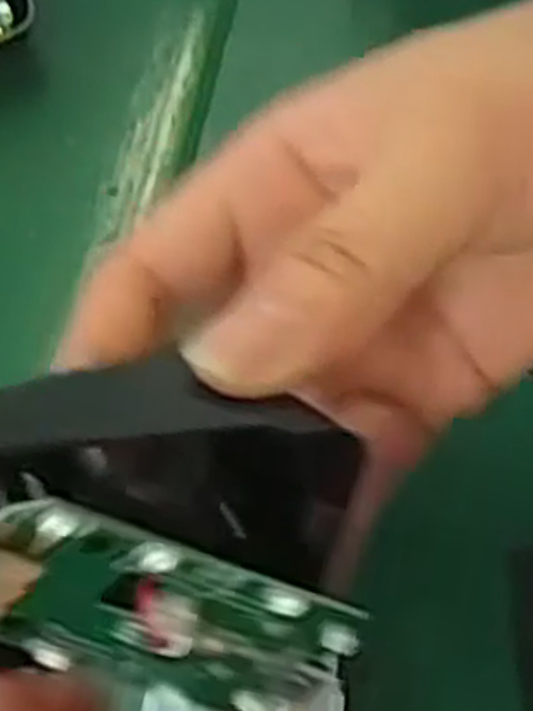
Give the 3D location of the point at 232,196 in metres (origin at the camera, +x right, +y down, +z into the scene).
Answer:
(-0.006, -0.029, 0.216)

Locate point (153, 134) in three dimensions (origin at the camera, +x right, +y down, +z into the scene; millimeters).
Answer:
(-34, -68, 364)

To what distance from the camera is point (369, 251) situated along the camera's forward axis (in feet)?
0.61

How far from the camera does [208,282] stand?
220 millimetres

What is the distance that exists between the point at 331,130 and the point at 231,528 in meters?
0.07

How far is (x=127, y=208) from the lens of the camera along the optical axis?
13.73 inches

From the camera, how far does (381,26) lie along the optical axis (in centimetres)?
38.6

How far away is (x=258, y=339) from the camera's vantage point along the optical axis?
0.596 feet

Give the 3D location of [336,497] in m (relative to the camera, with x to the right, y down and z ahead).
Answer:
(0.011, 0.022, 0.186)

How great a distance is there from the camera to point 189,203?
0.22 m

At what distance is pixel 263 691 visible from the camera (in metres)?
0.19

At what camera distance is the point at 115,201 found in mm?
350

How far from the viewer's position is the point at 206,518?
187 millimetres
